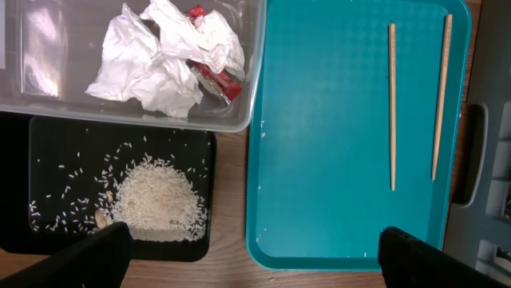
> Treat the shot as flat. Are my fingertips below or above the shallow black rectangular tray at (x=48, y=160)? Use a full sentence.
The fingertips appear below the shallow black rectangular tray at (x=48, y=160) in the shot.
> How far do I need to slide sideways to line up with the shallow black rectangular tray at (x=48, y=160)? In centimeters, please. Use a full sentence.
To line the gripper up with the shallow black rectangular tray at (x=48, y=160), it needs to move 29.0 cm to the left.
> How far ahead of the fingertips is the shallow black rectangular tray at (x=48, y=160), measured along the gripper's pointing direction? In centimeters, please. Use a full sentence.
The along-axis distance from the fingertips to the shallow black rectangular tray at (x=48, y=160) works out to 23.9 cm.
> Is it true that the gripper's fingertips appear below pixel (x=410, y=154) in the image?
Yes.
